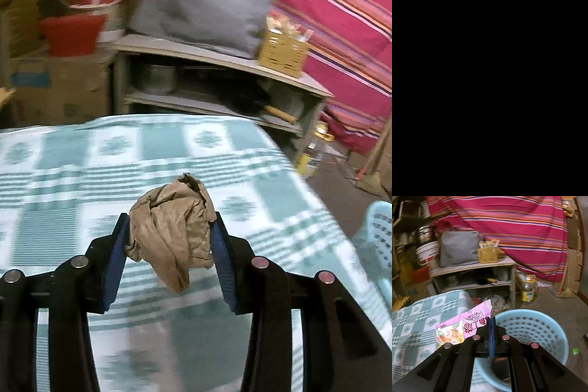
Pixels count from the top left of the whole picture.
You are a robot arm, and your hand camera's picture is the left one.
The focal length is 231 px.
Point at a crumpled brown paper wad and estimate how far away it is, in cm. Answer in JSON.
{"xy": [172, 235], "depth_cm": 10.1}
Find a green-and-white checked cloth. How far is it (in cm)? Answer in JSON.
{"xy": [19, 186], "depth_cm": 26.5}
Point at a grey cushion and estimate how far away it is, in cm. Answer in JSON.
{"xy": [199, 0], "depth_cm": 61.0}
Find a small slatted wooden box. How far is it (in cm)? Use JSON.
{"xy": [282, 50], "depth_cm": 62.6}
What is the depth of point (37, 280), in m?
0.066
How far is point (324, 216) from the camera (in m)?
0.282
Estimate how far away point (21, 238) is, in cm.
21.0
